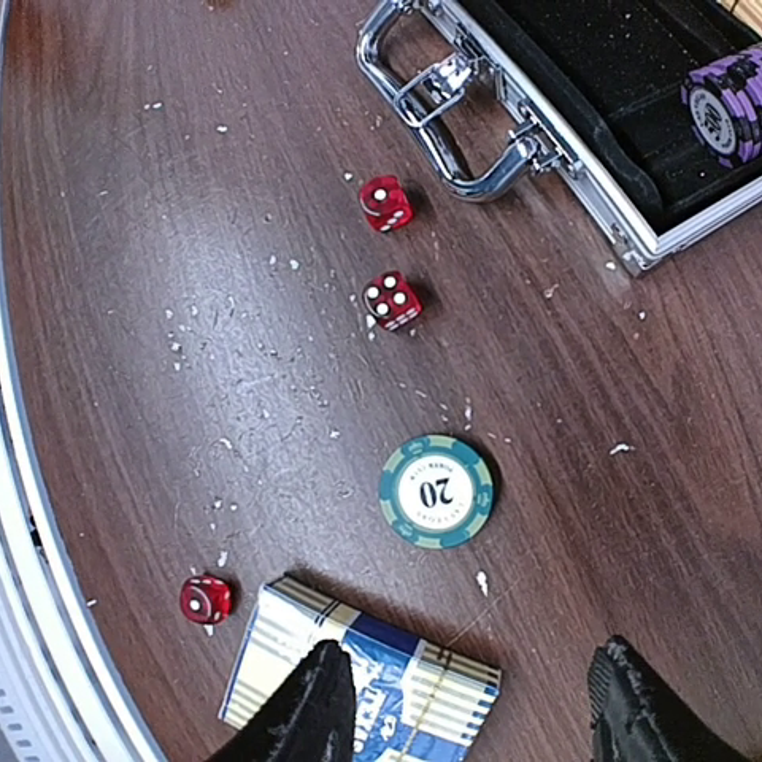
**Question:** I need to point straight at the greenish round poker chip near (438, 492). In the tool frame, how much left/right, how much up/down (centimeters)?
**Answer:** left by 1.0 cm; down by 2.2 cm

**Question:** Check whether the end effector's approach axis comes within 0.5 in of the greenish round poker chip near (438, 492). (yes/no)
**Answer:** no

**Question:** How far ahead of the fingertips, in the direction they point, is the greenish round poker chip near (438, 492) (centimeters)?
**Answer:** 8.9 cm

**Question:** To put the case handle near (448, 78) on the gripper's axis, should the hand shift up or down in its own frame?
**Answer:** up

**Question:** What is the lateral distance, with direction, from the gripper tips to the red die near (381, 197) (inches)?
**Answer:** left by 1.2 in

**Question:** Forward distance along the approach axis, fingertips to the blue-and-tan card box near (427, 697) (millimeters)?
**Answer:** 42 mm

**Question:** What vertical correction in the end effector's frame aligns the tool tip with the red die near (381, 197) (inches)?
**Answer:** up by 2.8 in

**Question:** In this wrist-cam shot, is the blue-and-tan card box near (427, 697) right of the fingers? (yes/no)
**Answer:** no

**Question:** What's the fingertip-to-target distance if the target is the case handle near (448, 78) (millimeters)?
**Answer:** 191 mm

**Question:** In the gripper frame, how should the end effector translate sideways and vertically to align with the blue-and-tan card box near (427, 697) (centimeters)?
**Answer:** left by 1.4 cm; down by 7.8 cm

